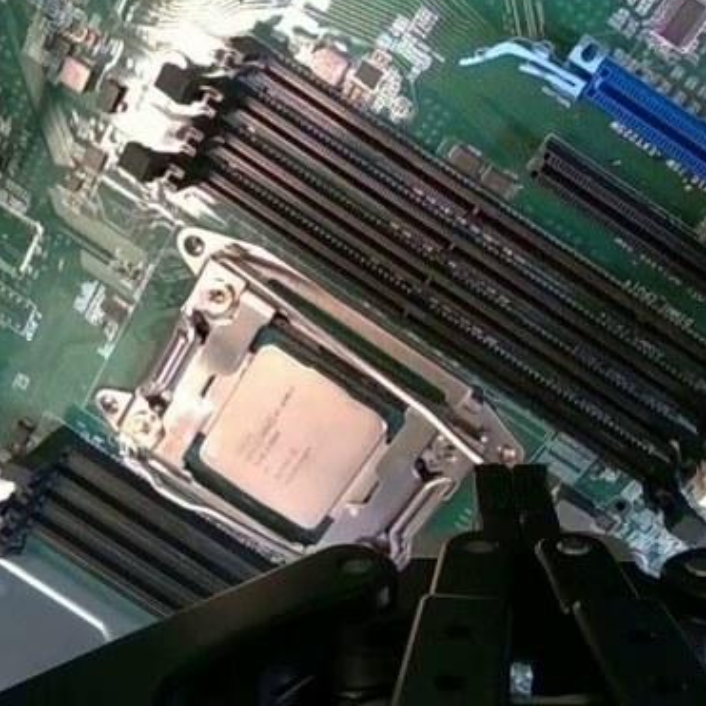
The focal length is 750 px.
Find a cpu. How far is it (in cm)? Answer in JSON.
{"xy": [286, 436], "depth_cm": 18.8}
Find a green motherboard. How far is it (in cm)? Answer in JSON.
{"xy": [472, 19], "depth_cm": 16.0}
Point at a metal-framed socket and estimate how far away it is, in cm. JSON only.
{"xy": [183, 366], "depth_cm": 19.1}
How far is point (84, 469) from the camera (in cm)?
20.7
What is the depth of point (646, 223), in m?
0.157
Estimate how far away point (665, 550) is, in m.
0.190
